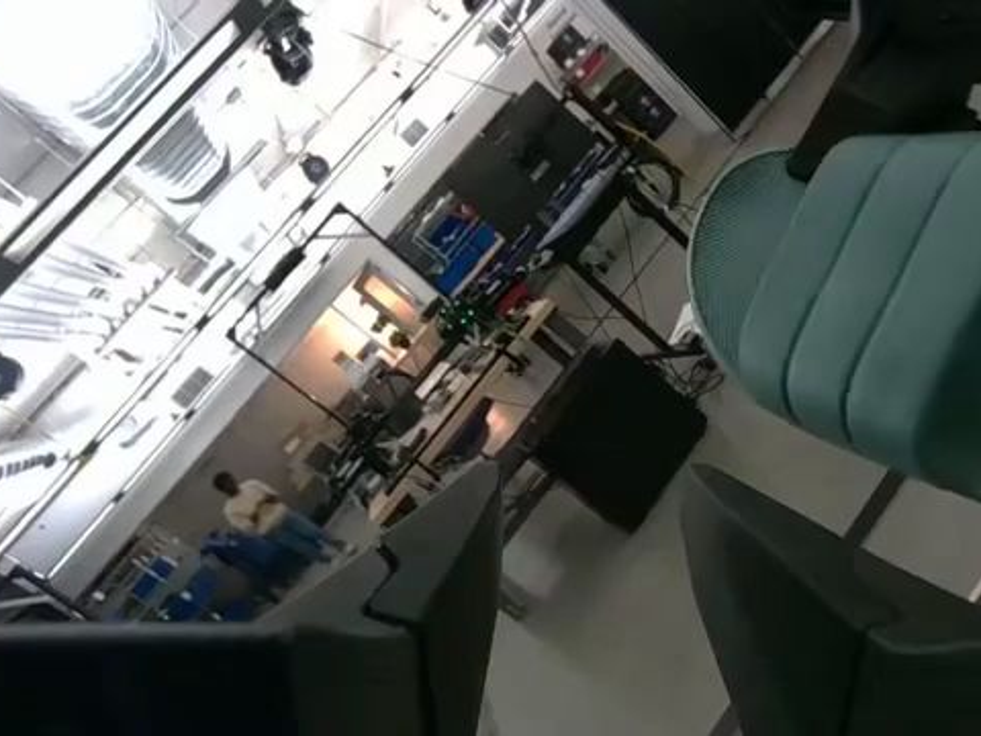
Distance from the jaw tips to the held slide at (955, 307) along the approach axis, in centimetres?

7.0

In the gripper frame, how far must I translate up or down so I'm aligned with the held slide at (955, 307), in centimetres? Positive means up.

1.3

To grab the held slide at (955, 307), do I steer left or right?

right

